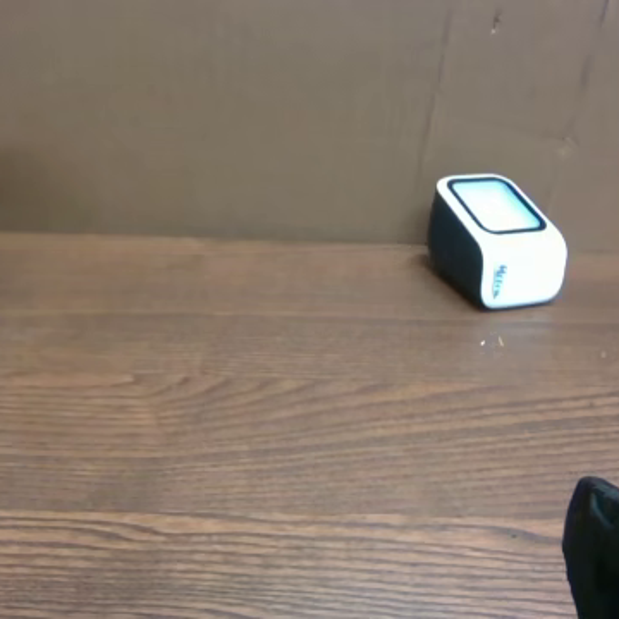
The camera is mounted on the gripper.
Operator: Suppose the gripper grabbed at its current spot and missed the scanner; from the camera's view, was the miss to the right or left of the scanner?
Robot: left
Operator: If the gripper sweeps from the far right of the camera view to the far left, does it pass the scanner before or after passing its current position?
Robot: before
